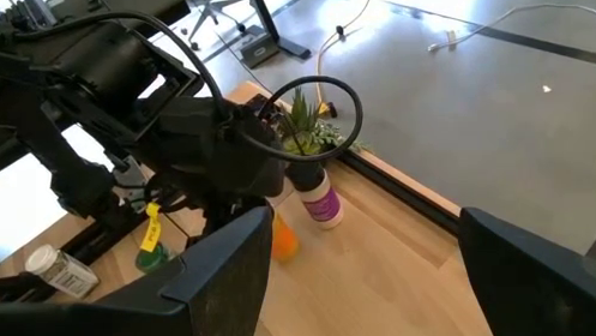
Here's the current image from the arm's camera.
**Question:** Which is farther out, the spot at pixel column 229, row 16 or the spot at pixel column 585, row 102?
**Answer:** the spot at pixel column 229, row 16

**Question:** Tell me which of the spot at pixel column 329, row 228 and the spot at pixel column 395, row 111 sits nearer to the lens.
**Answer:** the spot at pixel column 329, row 228

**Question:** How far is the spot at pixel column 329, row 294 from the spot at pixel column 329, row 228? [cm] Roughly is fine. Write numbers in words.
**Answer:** nine centimetres

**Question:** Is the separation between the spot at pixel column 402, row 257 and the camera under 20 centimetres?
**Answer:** no

